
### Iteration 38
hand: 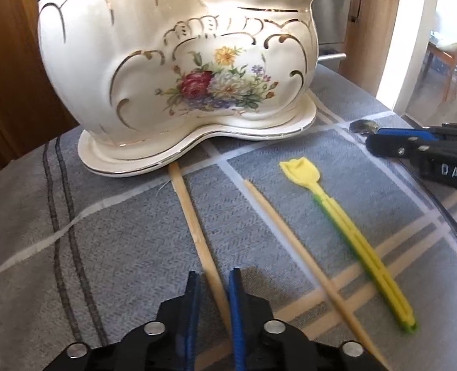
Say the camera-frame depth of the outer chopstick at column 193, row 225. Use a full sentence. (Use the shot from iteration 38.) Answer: Measured from the camera, the outer chopstick at column 193, row 225 is 5.8 in away.

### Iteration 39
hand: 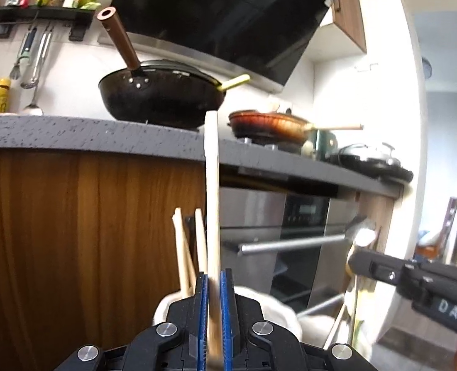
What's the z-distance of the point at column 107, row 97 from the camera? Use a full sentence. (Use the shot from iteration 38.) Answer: The distance between the lens and the point at column 107, row 97 is 4.4 in.
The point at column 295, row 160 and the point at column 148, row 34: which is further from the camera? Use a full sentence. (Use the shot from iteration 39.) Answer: Given the point at column 295, row 160 and the point at column 148, row 34, the farther one from the lens is the point at column 148, row 34.
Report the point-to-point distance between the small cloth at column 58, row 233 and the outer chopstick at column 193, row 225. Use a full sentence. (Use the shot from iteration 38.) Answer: The Euclidean distance from the small cloth at column 58, row 233 to the outer chopstick at column 193, row 225 measures 3.7 in.
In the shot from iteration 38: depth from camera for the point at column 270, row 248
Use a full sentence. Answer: The point at column 270, row 248 is at a depth of 5.4 in.
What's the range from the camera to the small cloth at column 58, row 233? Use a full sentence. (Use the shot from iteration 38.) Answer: Seen from the camera, the small cloth at column 58, row 233 lies at a depth of 5.6 in.
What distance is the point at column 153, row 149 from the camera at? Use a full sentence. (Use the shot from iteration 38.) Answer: Measured from the camera, the point at column 153, row 149 is 6.2 in away.
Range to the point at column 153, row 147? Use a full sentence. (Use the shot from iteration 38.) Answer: The camera is separated from the point at column 153, row 147 by 6.2 in.
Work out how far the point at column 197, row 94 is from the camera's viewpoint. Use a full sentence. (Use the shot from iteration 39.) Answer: The estimated depth of the point at column 197, row 94 from the camera is 23.5 in.
